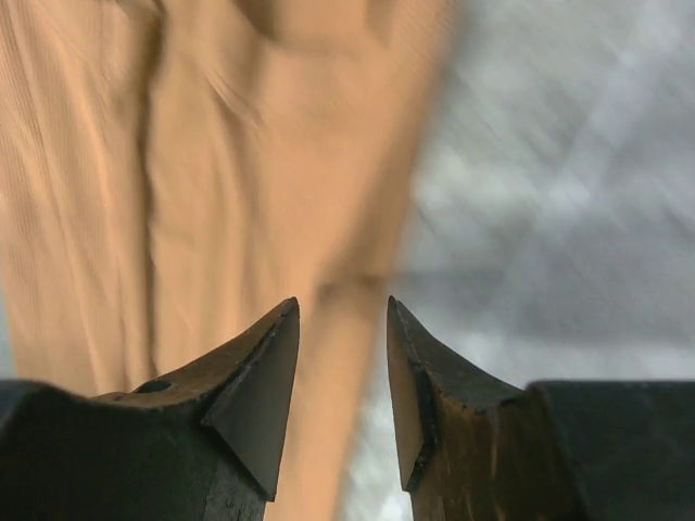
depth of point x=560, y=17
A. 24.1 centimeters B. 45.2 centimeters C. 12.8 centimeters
C. 12.8 centimeters

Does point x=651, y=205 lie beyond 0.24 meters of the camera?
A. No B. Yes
A. No

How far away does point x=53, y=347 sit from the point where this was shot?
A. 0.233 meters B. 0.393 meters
A. 0.233 meters

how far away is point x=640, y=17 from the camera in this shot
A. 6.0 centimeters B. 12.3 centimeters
B. 12.3 centimeters

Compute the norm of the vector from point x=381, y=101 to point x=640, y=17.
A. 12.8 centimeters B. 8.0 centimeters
B. 8.0 centimeters

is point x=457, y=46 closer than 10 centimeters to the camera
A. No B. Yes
A. No

